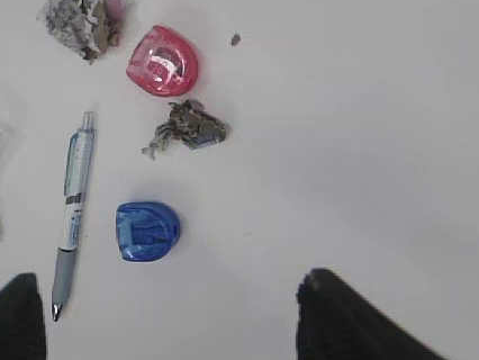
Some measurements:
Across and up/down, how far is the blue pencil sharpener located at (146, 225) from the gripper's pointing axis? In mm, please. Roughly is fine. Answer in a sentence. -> The gripper should go 10 mm to the left and 102 mm down.
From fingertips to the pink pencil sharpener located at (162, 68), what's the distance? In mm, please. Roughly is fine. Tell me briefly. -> Estimated at 224 mm.
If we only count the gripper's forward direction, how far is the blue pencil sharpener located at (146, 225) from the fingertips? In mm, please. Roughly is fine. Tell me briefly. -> Around 203 mm to go.
